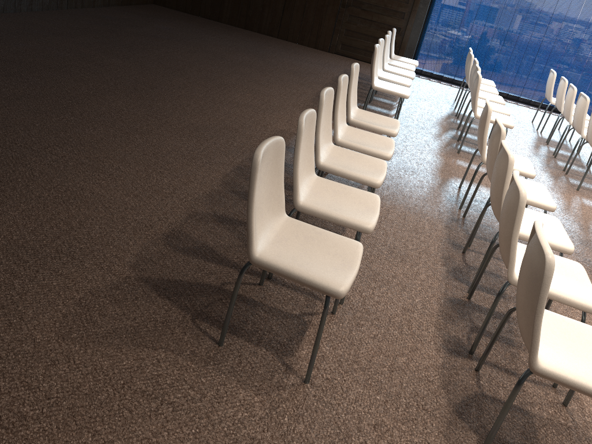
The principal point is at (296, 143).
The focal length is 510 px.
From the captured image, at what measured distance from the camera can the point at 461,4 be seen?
9.24 m

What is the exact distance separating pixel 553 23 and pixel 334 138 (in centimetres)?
701

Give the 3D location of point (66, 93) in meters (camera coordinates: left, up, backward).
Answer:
(2.13, 0.47, -4.71)

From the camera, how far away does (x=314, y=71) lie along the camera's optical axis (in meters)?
7.98

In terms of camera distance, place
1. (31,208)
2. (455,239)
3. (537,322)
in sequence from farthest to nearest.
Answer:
(455,239)
(31,208)
(537,322)

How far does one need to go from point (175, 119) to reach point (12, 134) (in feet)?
4.57

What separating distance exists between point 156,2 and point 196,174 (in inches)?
308

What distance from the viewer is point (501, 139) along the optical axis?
346 centimetres

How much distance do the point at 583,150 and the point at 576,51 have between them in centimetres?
264

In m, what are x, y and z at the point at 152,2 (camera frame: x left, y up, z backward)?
(2.99, 2.95, -10.58)

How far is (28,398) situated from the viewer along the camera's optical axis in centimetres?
182

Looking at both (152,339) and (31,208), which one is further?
(31,208)

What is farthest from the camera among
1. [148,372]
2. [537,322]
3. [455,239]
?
[455,239]

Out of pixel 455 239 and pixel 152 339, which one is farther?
pixel 455 239

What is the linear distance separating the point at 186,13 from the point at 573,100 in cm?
736

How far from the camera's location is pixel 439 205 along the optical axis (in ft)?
13.9

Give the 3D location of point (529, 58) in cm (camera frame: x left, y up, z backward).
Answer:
(-423, 155, -919)

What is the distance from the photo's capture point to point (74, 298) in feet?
7.62

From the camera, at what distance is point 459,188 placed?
471 cm

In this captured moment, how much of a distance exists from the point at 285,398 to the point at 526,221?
192cm

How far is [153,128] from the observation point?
4.40 metres

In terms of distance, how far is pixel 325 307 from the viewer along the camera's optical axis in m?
2.06

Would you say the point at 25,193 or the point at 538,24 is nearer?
the point at 25,193
